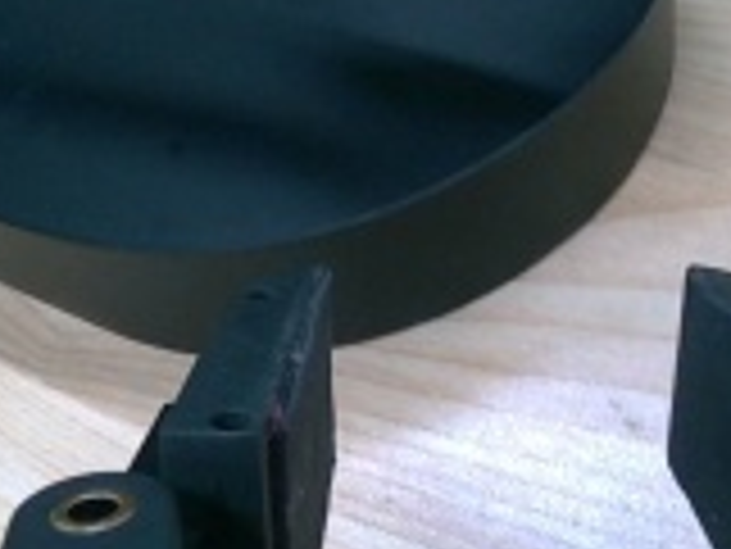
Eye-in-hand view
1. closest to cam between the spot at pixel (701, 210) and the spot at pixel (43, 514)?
The spot at pixel (43, 514).
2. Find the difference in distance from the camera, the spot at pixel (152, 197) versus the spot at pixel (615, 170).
0.034 m.
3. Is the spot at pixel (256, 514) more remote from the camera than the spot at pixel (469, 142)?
Nope.
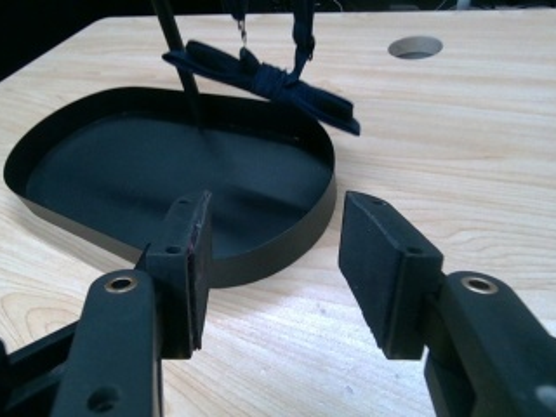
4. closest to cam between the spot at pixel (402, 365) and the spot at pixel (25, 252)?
The spot at pixel (402, 365).
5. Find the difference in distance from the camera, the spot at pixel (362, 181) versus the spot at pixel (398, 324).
0.186 m.
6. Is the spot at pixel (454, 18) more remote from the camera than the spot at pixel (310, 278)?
Yep.
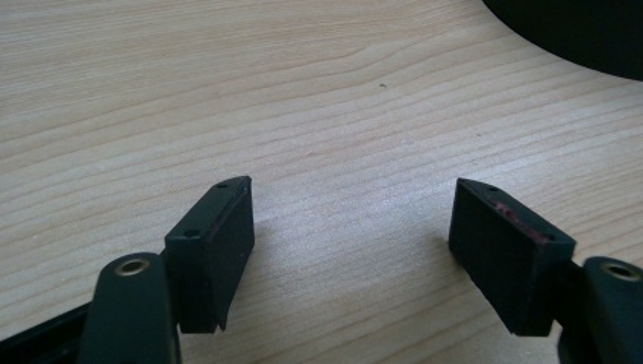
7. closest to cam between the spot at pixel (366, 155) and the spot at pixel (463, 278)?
The spot at pixel (463, 278).
